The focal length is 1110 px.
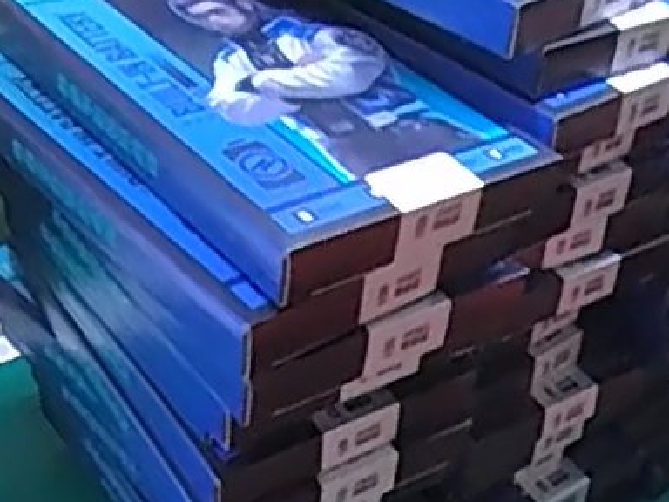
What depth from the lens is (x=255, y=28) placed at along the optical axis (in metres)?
0.344

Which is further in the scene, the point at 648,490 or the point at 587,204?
the point at 648,490

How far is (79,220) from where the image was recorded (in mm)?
377

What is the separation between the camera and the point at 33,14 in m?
0.339

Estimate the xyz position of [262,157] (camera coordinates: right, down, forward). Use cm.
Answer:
(-1.8, -2.4, 28.4)

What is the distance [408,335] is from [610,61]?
0.362 feet

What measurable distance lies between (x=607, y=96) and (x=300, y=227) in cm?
12.4

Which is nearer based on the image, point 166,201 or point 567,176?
point 166,201

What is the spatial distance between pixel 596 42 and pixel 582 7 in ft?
0.055

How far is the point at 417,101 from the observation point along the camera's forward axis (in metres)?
0.320

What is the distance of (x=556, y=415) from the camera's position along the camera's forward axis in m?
0.429

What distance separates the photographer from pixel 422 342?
305mm

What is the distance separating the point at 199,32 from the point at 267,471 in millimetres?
134

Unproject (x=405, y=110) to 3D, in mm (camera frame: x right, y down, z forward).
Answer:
(20, -40, 314)

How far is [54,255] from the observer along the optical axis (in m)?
0.393

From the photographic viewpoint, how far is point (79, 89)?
0.319 metres

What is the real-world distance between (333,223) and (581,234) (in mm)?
134

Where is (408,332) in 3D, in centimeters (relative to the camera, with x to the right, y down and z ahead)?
(2.0, 2.2, 29.9)

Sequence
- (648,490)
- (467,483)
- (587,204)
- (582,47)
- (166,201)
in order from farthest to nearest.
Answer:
(648,490)
(467,483)
(587,204)
(582,47)
(166,201)

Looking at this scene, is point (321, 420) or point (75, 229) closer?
point (321, 420)

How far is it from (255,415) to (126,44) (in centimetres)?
12.0

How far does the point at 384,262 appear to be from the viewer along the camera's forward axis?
27.8 cm

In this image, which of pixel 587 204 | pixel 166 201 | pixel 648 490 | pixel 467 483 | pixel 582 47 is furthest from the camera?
pixel 648 490
